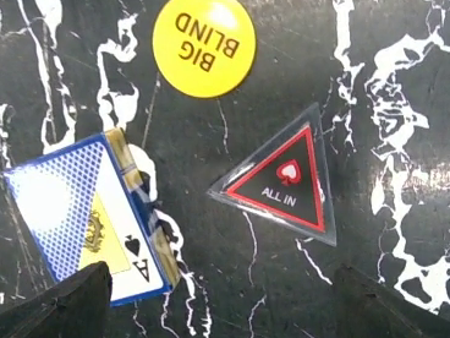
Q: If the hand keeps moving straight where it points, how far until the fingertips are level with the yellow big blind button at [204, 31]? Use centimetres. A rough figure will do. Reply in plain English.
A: Only counting the approach direction, the yellow big blind button at [204, 31] is forward of the fingertip plane by 13cm.
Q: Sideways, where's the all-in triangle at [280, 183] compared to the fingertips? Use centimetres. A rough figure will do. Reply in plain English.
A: The off-center distance of the all-in triangle at [280, 183] from the gripper centerline is 3cm to the right.
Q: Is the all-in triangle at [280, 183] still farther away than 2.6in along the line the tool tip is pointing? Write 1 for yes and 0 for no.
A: 1
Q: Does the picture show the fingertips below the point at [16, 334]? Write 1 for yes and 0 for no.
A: 0.
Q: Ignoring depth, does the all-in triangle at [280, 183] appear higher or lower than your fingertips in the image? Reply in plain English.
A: The all-in triangle at [280, 183] is higher in the image.
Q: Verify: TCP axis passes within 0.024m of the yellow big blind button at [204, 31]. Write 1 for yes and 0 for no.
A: 1
